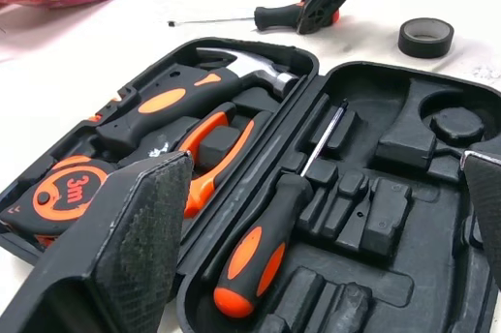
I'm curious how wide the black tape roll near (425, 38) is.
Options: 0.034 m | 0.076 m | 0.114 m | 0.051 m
0.051 m
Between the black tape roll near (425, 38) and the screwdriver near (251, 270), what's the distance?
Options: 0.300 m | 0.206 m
0.300 m
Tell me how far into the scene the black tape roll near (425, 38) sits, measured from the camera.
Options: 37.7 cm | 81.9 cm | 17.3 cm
37.7 cm
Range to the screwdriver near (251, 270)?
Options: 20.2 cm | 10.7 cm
20.2 cm
